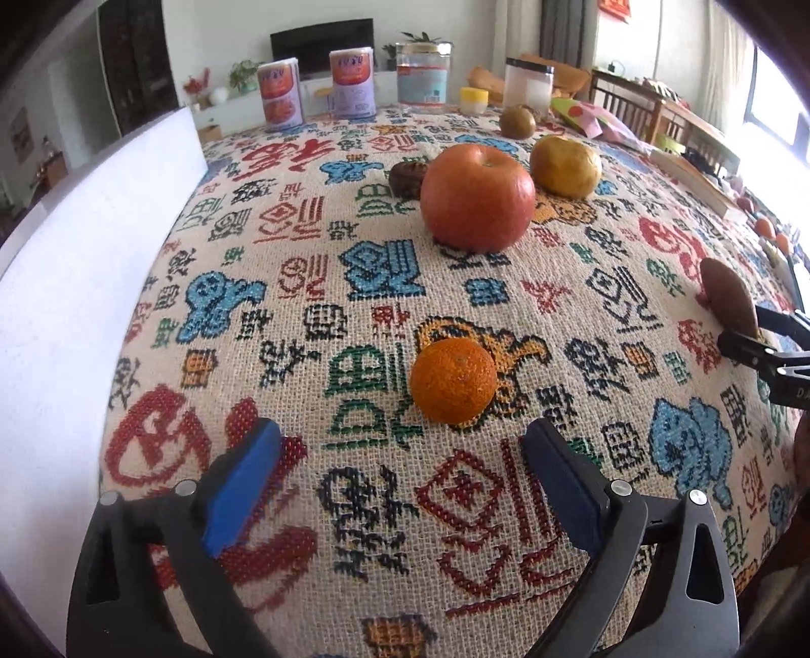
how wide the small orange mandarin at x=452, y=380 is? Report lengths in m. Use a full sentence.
The small orange mandarin at x=452, y=380 has a width of 0.033 m.
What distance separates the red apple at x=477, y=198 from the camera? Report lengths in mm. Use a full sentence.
The camera is separated from the red apple at x=477, y=198 by 143 mm.
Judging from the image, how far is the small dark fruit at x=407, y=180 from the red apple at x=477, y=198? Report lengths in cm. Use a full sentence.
The distance of the small dark fruit at x=407, y=180 from the red apple at x=477, y=198 is about 8.4 cm.
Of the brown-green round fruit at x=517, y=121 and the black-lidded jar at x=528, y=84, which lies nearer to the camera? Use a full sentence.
Comparing how far the brown-green round fruit at x=517, y=121 and the black-lidded jar at x=528, y=84 are from the camera, the nearer is the brown-green round fruit.
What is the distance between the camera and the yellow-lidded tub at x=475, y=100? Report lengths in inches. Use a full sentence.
The yellow-lidded tub at x=475, y=100 sits 15.1 in from the camera.
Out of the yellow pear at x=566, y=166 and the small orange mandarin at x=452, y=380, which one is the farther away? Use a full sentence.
Between the yellow pear at x=566, y=166 and the small orange mandarin at x=452, y=380, the one lying at greater depth is the yellow pear.
